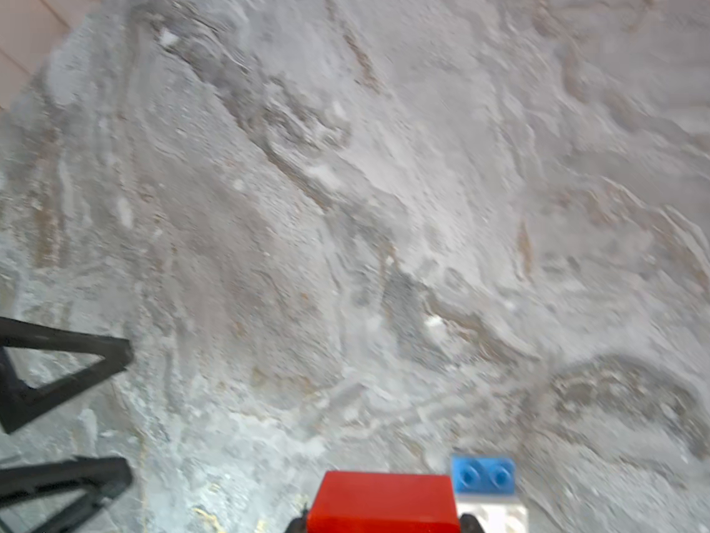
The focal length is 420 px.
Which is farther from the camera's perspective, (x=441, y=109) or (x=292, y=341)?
(x=441, y=109)

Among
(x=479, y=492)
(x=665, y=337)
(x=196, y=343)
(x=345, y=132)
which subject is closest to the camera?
(x=479, y=492)

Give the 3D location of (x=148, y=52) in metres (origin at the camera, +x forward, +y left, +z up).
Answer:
(0.470, 0.211, 0.203)

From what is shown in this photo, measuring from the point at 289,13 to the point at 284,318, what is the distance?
0.966 ft

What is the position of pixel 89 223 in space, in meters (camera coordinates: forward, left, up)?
(0.428, 0.253, 0.036)

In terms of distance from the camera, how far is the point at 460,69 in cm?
40.6

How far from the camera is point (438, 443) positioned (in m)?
0.322

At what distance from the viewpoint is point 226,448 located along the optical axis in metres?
0.349

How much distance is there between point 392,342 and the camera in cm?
34.9

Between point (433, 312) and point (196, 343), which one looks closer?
point (433, 312)

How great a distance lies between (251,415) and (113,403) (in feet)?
0.411

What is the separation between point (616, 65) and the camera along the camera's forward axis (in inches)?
15.01

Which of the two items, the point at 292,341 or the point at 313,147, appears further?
the point at 313,147

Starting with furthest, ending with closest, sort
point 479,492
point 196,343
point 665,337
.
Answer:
point 196,343 > point 665,337 > point 479,492

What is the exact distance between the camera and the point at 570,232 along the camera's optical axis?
0.349m

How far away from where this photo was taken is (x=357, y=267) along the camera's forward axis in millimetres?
372

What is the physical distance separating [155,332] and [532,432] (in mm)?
333

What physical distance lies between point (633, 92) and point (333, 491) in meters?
0.429

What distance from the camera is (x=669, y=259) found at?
329 mm

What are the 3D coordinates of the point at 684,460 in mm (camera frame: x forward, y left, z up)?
(289, -250, -137)

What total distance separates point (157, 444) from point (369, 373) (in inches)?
7.44

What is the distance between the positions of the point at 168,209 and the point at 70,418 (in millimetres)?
193

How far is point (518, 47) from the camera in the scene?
0.402m
